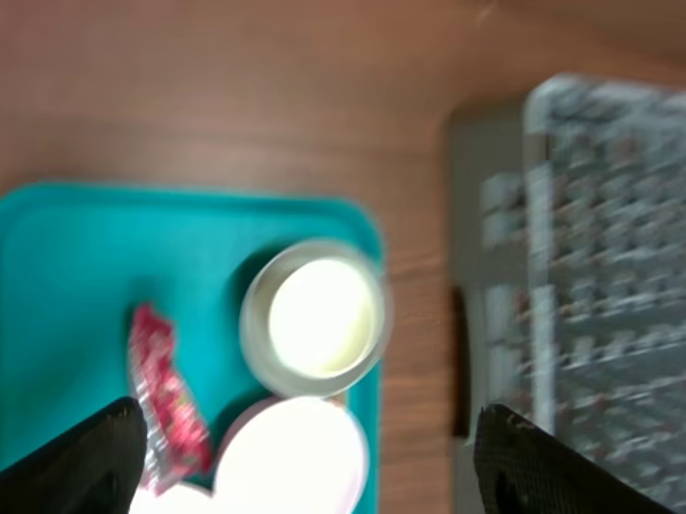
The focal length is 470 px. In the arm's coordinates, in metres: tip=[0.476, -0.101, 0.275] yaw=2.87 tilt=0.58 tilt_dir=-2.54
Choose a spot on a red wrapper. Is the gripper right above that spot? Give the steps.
Red wrapper: at (179, 456)
Going straight down, the gripper lands at: (169, 292)
Error right in the image ≈ 0.005 m
Error up in the image ≈ -0.117 m
Image right, in the arm's axes = (cos(yaw), sin(yaw)) = (cos(2.87), sin(2.87)) = (-0.963, 0.268)
Image up, in the arm's axes = (-sin(yaw), cos(yaw)) = (-0.268, -0.963)
Move = error right × image right + error up × image up = 0.005 × (-0.963, 0.268) + (-0.117) × (-0.268, -0.963) = (0.027, 0.114) m
Goal = tip + move = (0.476, -0.101) + (0.027, 0.114) = (0.503, 0.013) m
Length of the move = √(0.027² + 0.114²) = 0.117 m
Lined up (within 0.02 m)? 0.117 ≥ 0.02, so no
